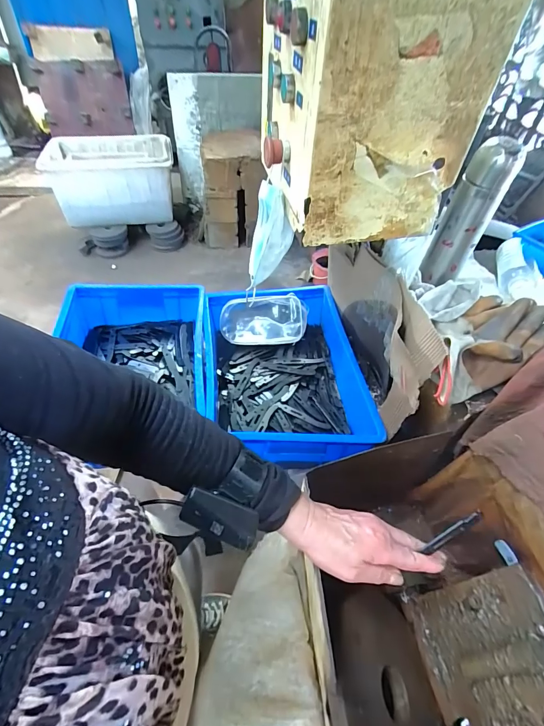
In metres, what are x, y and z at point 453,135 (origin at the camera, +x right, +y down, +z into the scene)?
(0.211, -0.266, 0.409)

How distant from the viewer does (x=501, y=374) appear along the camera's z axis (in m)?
0.495

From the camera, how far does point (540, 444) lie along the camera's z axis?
37.6cm

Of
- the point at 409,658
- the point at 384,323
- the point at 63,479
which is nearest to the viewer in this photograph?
the point at 63,479

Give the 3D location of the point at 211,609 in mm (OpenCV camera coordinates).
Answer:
(-172, 698, 1022)

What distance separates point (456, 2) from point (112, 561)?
20.84 inches

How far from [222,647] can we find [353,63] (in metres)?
0.695

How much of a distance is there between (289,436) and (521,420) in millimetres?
312

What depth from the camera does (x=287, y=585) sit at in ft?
1.549

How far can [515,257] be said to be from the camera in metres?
0.749

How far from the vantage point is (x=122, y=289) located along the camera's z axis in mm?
809

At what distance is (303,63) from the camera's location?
0.378 meters

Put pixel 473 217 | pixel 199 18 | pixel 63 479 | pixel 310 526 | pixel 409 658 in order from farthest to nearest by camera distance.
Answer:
pixel 199 18 > pixel 473 217 > pixel 409 658 > pixel 310 526 > pixel 63 479

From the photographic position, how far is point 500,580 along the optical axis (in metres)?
0.413

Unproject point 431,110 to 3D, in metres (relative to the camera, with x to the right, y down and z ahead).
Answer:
(0.175, -0.278, 0.387)

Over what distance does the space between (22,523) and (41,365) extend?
0.103m

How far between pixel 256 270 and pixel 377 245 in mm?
241

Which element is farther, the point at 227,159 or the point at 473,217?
the point at 227,159

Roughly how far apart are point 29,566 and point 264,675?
39.7 cm

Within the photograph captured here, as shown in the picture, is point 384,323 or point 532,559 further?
point 384,323

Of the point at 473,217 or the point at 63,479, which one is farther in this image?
the point at 473,217

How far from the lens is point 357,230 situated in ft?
1.575

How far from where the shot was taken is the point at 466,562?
538mm
